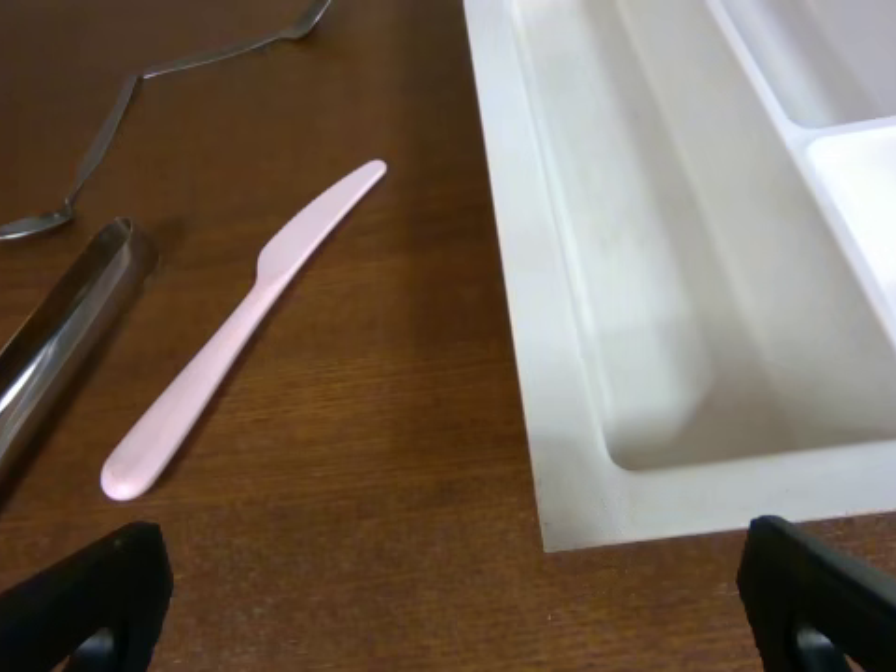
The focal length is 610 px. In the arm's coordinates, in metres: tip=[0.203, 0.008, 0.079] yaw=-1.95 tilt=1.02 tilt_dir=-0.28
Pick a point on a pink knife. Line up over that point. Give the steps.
Pink knife: pixel (148, 447)
Going straight down, the gripper lands at: (507, 626)
Gap right in the image ≈ -0.128 m
Gap up in the image ≈ 0.060 m
Image right, in the arm's axes = (cos(yaw), sin(yaw)) = (cos(-1.95), sin(-1.95)) = (-0.370, -0.929)
Image up, in the arm's axes = (-sin(yaw), cos(yaw)) = (0.929, -0.370)
Move = gap right × image right + gap up × image up = -0.128 × (-0.370, -0.929) + 0.060 × (0.929, -0.370) = (0.103, 0.097) m
Target = tip + move = (0.203, 0.008) + (0.103, 0.097) = (0.306, 0.105) m
Length of the move = √(0.103² + 0.097²) = 0.141 m
Lined up before moving (within 0.02 m)? 0.141 ≥ 0.02, so no
